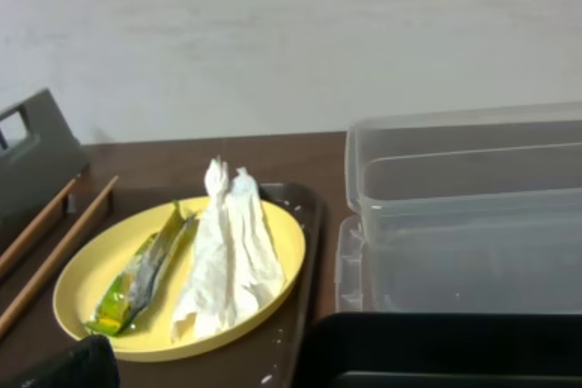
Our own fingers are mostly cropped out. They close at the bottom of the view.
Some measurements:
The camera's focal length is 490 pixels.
How should I move, left or right, to get my gripper in line with the yellow plate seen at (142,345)? left
If the hand keeps moving straight where it points, how far until the fingertips are level with the yellow plate? [cm] Just the number. 18.0
